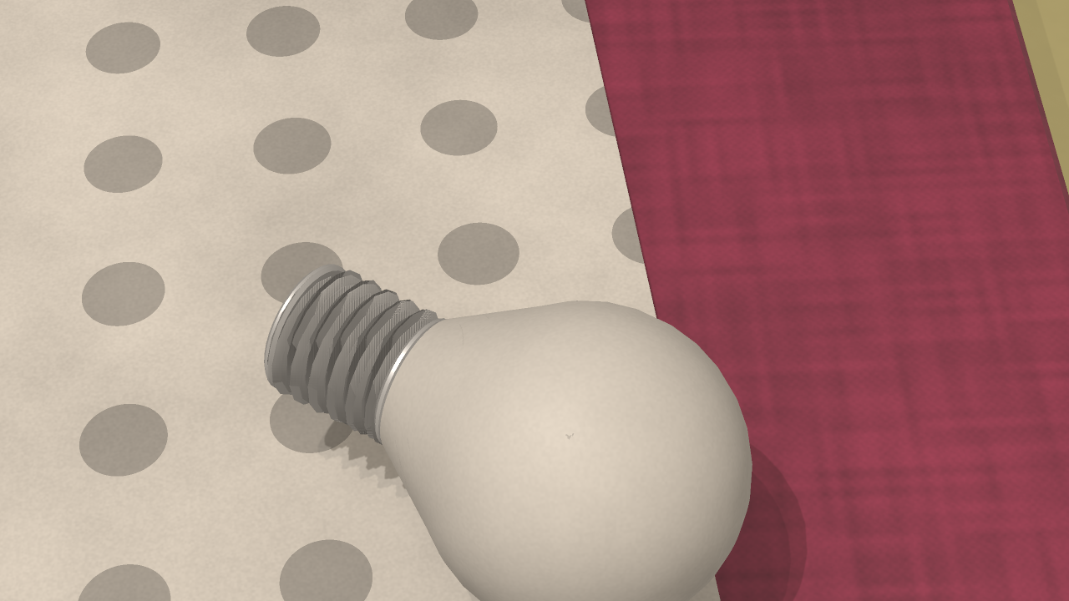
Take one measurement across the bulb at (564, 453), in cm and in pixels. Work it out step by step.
Real size ≈ 7.3 cm
Endpoints: (345, 423), (751, 479)
Size in pixels = √((751 − 345)² + (479 − 423)²) = 410 px
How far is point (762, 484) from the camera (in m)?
0.358
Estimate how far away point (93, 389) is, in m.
0.372
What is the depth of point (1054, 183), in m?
0.405
